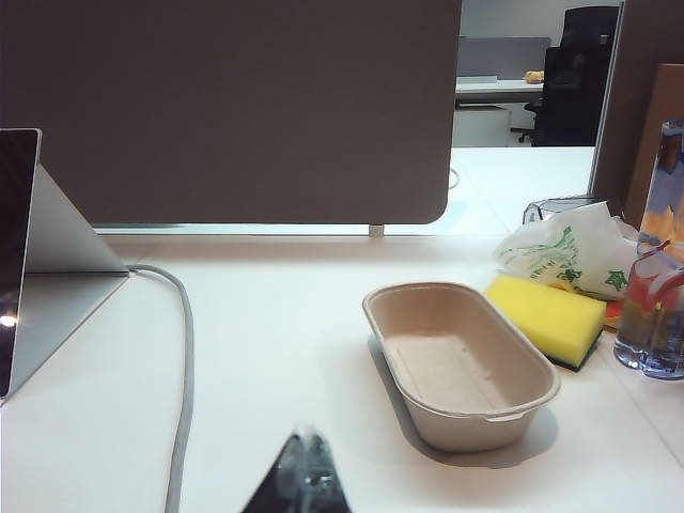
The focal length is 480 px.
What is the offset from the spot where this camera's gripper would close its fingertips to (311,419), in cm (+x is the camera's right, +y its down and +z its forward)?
(-1.8, 8.4, 26.1)

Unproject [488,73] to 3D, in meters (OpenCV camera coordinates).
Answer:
(1.007, -1.301, 3.492)

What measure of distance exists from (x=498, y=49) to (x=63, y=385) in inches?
143.00

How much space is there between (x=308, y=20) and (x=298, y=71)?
0.058 meters

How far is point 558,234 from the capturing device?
0.494 metres

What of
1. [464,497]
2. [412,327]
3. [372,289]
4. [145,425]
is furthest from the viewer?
[372,289]

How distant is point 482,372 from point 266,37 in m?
0.462

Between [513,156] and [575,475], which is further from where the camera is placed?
[513,156]

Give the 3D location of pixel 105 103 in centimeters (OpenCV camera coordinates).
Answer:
(-32.0, -20.0, 64.4)

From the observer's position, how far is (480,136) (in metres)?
3.482

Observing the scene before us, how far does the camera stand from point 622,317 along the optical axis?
0.411 metres

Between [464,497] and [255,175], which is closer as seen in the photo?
[464,497]

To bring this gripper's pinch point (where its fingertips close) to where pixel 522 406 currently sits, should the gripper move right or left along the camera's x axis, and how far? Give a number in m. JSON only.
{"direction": "right", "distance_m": 0.115}

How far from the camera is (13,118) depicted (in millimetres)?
663

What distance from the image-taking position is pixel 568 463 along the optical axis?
0.314 metres

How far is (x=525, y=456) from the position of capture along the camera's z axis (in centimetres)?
31.9

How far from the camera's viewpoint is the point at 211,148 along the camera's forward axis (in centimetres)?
66.2

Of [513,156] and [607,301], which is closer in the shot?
[607,301]

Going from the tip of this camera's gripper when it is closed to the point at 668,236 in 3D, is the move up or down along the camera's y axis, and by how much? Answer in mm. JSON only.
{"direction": "up", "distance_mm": 51}

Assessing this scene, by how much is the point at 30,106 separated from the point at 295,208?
378 millimetres

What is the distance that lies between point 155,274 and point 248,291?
0.137m

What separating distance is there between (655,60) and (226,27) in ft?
1.683

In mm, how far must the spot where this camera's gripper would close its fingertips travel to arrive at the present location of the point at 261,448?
260

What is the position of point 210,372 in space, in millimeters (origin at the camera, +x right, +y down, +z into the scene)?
(-117, 100, 414)

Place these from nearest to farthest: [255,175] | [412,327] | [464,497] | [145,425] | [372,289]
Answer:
[464,497]
[145,425]
[412,327]
[372,289]
[255,175]

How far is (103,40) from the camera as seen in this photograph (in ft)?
2.000

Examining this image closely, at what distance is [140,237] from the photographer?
2.391ft
